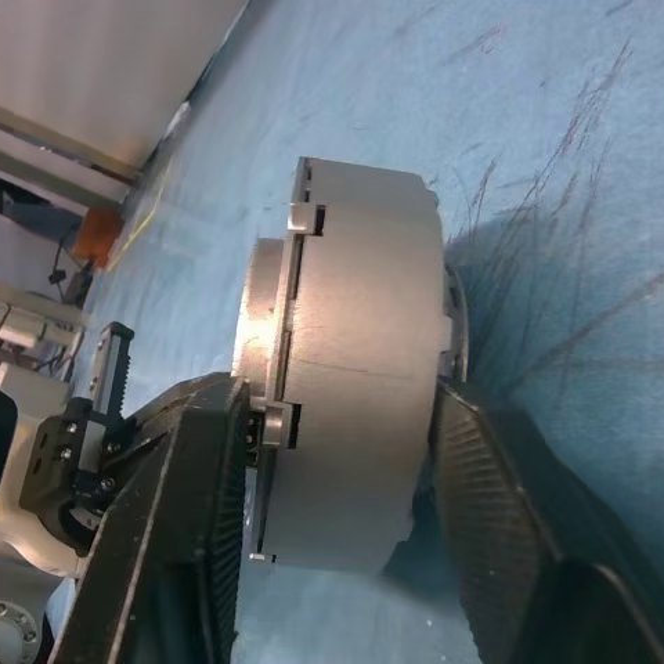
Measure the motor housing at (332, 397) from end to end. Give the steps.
Real size: about 8.4 cm
Endpoints: (304, 567), (371, 168)
Size in pixels = sqrt((371 - 304)^2 + (567 - 168)^2) = 405 px
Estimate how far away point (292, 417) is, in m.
0.09
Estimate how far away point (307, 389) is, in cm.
9.3
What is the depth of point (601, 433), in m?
0.10
